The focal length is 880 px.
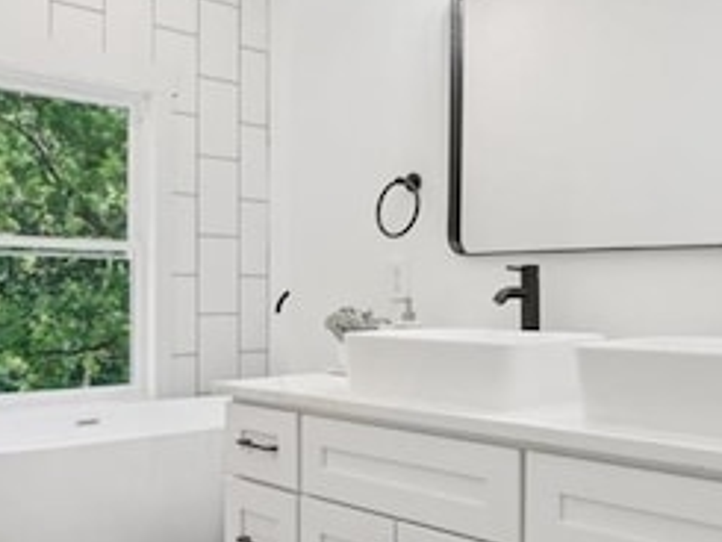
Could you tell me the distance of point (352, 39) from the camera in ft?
8.71

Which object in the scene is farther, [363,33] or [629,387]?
[363,33]

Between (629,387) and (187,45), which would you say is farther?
(187,45)

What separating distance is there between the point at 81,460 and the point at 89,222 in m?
1.50

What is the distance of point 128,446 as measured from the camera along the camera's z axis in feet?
9.66

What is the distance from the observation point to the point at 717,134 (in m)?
1.82

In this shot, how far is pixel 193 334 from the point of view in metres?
4.22

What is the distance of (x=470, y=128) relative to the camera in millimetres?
2301

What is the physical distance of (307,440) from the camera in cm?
191

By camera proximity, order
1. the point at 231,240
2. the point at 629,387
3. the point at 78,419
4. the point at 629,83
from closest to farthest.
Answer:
the point at 629,387
the point at 629,83
the point at 78,419
the point at 231,240

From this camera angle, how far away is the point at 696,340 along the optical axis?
5.51ft

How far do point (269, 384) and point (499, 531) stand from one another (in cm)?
75

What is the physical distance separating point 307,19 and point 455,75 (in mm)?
686

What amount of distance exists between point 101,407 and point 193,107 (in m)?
1.48

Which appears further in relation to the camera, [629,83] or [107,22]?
[107,22]

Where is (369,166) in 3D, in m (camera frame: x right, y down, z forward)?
(0.03, -0.30, 2.59)

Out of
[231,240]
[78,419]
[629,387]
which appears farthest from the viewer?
[231,240]

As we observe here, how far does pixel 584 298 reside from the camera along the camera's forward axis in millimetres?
2036

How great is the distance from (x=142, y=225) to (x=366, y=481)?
2.67 meters

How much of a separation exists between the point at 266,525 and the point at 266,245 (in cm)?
262

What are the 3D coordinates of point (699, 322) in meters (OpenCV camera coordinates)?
(0.71, 0.11, 1.83)

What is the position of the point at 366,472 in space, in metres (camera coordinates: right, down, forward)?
(0.01, 0.41, 1.78)

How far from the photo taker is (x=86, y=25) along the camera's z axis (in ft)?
12.8
